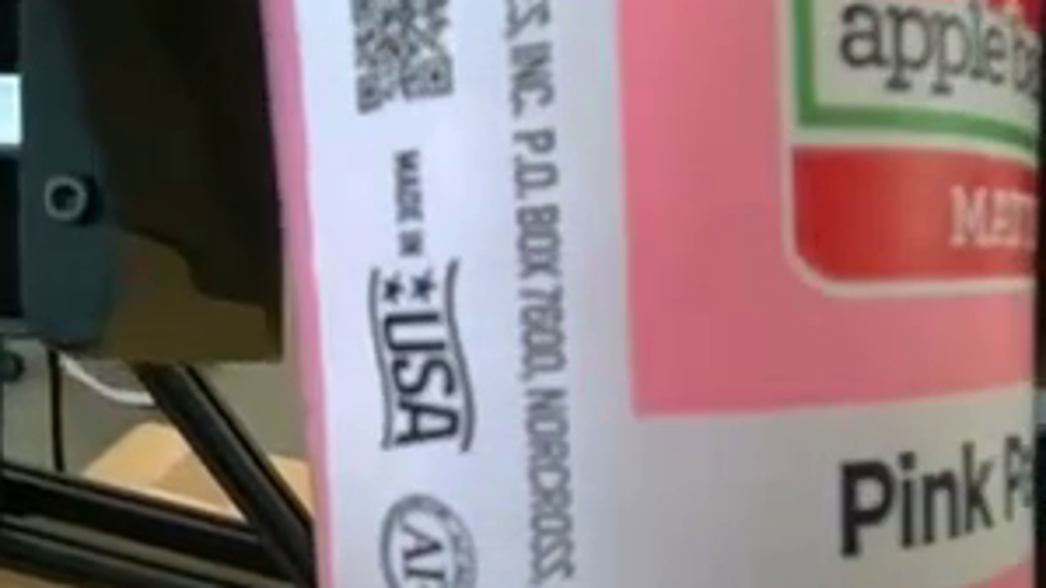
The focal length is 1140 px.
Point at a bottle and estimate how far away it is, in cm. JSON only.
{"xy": [655, 22], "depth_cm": 5.1}
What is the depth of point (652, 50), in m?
0.051
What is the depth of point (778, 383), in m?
0.053
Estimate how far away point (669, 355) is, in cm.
5.2
